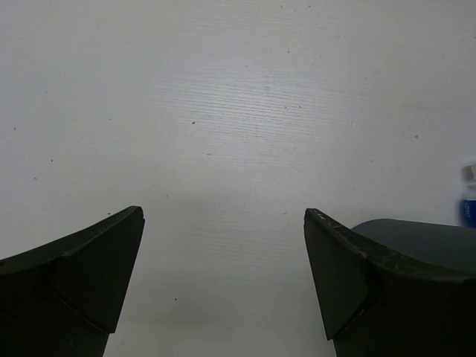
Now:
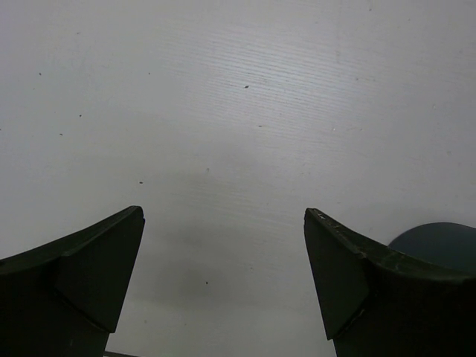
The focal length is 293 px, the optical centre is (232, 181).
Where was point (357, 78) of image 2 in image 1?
[285, 107]
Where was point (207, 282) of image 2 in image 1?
[176, 299]
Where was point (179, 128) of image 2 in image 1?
[139, 163]
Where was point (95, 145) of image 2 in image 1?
[66, 185]
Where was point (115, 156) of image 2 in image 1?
[84, 192]
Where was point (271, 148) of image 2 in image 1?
[220, 172]
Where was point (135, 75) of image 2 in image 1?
[98, 122]
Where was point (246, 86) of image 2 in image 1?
[193, 122]
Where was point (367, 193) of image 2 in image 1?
[307, 202]
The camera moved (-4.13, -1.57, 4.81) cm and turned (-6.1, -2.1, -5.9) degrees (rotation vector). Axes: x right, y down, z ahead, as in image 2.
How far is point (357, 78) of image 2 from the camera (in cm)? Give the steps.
In image 1: (285, 107)
Lens distortion: small
Corrected for the turn = (285, 107) rotated by (6.1, 2.1, 5.9) degrees = (307, 79)
Shift in x = 307 - 357 = -50 px
Pixels from centre = 307 - 232 = 75 px
Depth = (focal length * move right - pixels from centre * move ahead) / shift = (293 * (-4.13) - 75 * 4.81) / (-50) = (-1210.09 - 360.75) / (-50) = -1570.84 / (-50) = 31.4 cm
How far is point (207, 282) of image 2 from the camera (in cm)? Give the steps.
In image 1: (176, 299)
Lens distortion: small
Corrected for the turn = (176, 299) rotated by (6.1, 2.1, 5.9) degrees = (179, 258)
Shift in x = 179 - 207 = -28 px
Pixels from centre = 179 - 232 = -53 px
Depth = (focal length * move right - pixels from centre * move ahead) / shift = (293 * (-4.13) - (-53) * 4.81) / (-28) = (-1210.09 - (-254.93)) / (-28) = -955.16 / (-28) = 34.1 cm
